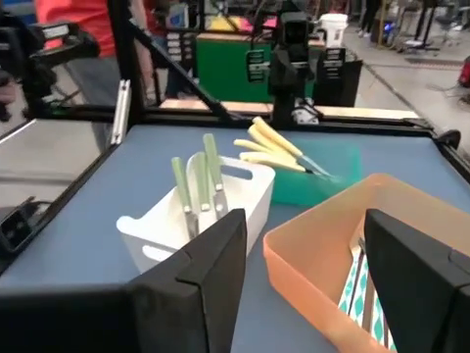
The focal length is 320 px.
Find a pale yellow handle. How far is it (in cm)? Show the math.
Pixel: (265, 128)
Opposite edges: (253, 119), (298, 156)
Span in the image = sqrt((298 - 253)^2 + (156 - 119)^2) = 58 px
Real span ≈ 10.6 cm
Distance = focal length * real span / span in the image = 320 * 10.6 / 58 = 58.5 cm
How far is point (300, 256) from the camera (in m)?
0.420
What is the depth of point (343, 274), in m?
0.406
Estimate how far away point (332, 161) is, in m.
0.588
